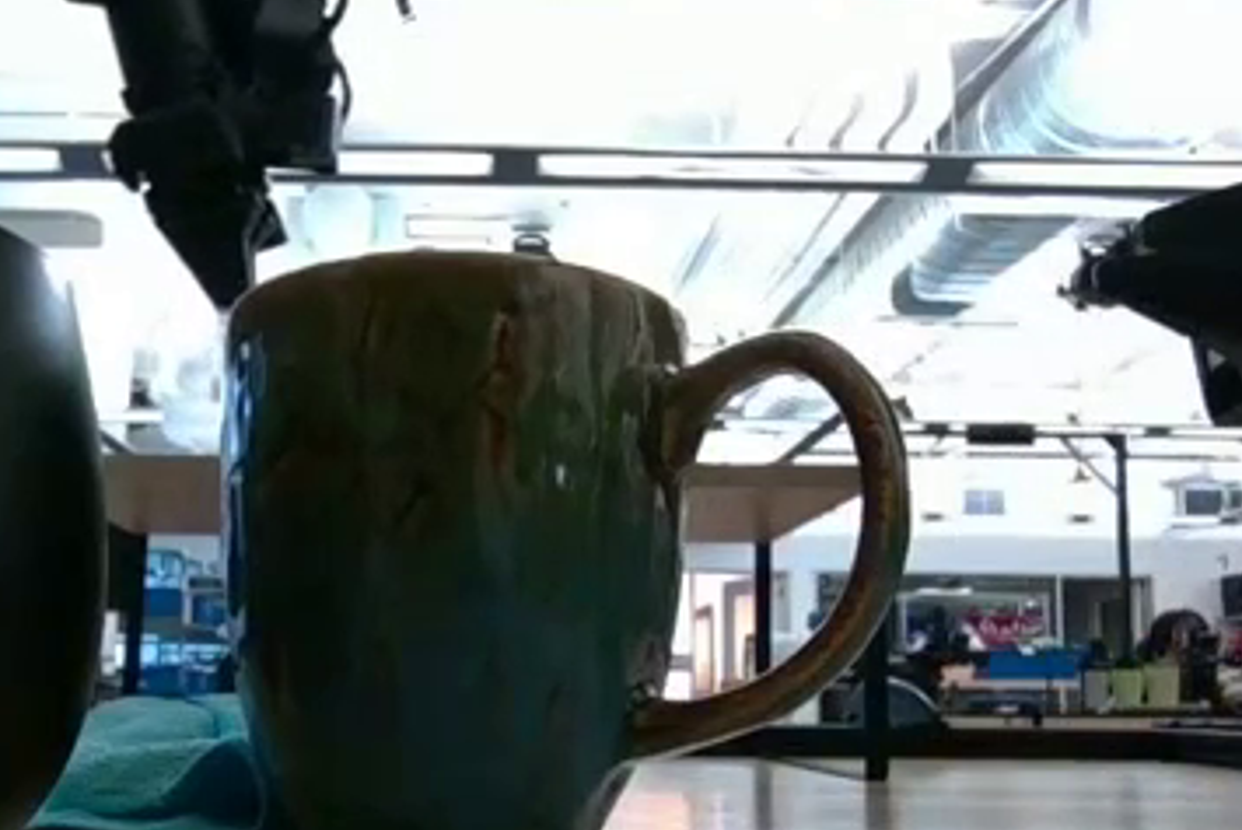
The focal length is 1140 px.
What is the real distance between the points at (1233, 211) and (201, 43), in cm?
50.8
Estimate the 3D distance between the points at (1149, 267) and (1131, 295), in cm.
1.3
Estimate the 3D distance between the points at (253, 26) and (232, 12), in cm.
1.6
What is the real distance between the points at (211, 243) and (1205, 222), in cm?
47.5
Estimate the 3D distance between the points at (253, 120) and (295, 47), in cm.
9.1
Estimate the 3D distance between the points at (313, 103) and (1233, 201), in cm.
44.7
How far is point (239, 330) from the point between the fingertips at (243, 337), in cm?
0.6
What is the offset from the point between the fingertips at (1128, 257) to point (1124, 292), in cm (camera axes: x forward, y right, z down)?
1.1, 0.6, 0.9
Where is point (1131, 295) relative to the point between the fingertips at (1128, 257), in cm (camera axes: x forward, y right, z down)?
1.1, 0.8, 1.0
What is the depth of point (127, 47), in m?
0.629
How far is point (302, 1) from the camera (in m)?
0.690
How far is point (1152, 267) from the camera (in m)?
0.398
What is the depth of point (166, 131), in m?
0.562
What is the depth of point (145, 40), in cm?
62.4
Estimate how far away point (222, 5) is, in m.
0.664
